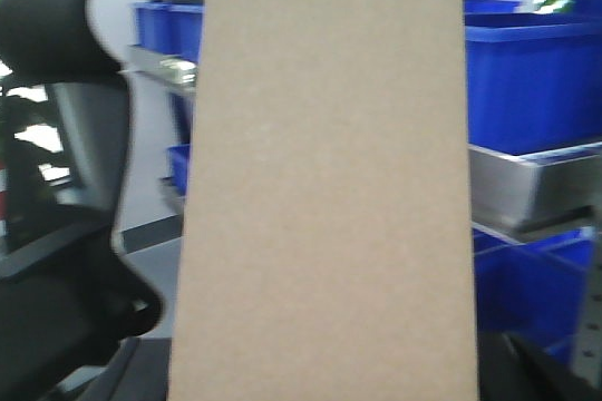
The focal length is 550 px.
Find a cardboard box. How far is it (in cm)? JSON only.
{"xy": [326, 252], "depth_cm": 8.4}
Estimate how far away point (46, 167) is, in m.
1.492
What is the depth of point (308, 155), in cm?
8.8
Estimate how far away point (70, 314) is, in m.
1.378
